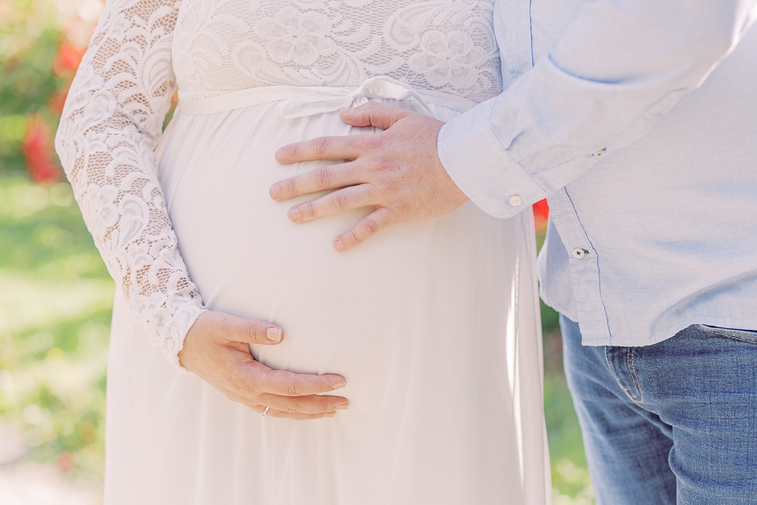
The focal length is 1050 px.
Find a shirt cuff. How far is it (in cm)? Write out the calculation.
Location: (485, 164)
Endpoints: (452, 120), (520, 211)
Apparent size = sqrt((520 - 452)^2 + (211 - 120)^2) = 114 px
Physical size ≈ 11.5 cm
Distance from the camera = focal length * physical size / apparent size = 1050 * 11.5 / 114 = 105.9 cm
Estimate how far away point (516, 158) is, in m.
1.047
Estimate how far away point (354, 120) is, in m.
1.148
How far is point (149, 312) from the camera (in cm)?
113.9
